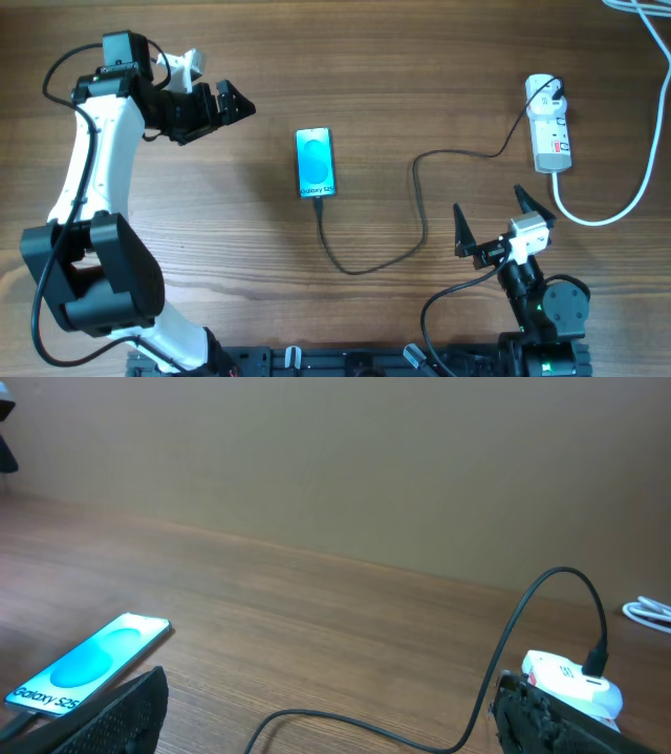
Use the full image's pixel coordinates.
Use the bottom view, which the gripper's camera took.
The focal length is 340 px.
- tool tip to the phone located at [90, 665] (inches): 13.3
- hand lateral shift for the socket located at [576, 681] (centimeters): 21.9 to the right
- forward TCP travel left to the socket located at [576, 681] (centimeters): 16.2
